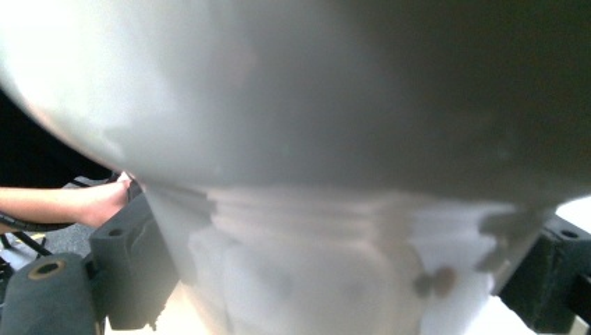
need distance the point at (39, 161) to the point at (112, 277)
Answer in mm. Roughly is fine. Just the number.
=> 1671
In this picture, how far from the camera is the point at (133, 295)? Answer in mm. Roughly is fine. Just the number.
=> 67
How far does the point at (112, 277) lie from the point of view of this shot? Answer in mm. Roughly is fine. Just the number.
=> 66
